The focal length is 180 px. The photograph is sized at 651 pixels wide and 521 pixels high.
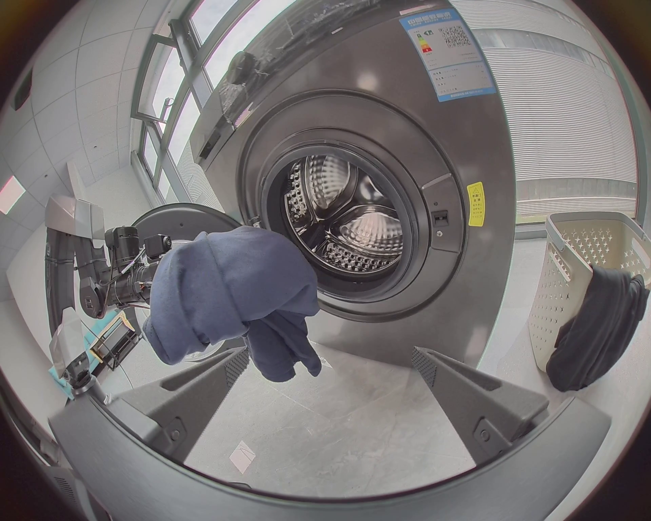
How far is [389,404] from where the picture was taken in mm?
384

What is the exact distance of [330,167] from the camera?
535mm

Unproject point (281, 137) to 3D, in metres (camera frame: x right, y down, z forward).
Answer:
(-0.071, -0.196, 0.242)

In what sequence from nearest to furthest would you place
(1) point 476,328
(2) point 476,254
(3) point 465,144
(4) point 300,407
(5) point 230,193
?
(3) point 465,144
(2) point 476,254
(1) point 476,328
(5) point 230,193
(4) point 300,407

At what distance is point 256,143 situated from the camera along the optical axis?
0.27 m

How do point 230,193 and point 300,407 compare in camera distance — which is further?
point 300,407

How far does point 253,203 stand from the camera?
366mm

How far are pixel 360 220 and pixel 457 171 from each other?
1.428ft

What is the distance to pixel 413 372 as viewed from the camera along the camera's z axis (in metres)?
0.43

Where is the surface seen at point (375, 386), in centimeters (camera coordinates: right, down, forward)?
(14.9, 37.8, 44.7)

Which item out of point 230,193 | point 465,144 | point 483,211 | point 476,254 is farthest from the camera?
point 230,193

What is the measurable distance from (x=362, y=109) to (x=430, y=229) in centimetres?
17.5

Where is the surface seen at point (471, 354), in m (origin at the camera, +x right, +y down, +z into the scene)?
(0.324, 0.210, 0.294)

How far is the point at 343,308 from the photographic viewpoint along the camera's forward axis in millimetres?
418

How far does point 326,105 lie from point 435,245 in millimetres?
238

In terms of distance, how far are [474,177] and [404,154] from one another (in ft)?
0.28

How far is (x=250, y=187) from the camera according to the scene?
340 millimetres

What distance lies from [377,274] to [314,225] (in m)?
0.34

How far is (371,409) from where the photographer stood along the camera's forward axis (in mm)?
390

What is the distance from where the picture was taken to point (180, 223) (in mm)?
318

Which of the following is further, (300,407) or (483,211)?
(300,407)

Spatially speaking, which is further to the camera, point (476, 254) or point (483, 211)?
point (476, 254)

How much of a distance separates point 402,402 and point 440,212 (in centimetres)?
48.7
